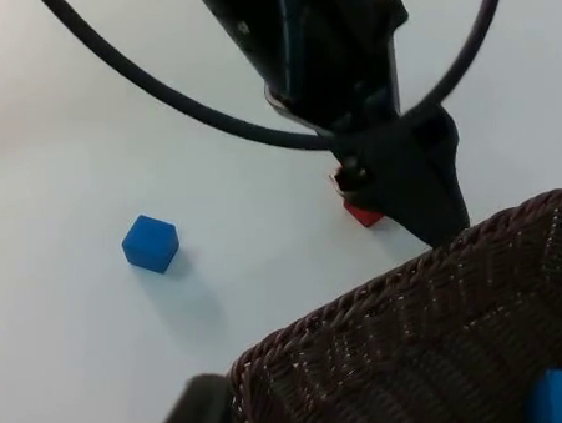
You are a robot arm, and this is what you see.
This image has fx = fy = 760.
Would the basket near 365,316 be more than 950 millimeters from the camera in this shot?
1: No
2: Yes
1

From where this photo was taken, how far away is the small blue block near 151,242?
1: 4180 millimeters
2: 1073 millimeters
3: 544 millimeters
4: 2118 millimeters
3

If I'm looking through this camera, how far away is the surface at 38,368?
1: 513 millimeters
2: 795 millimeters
1

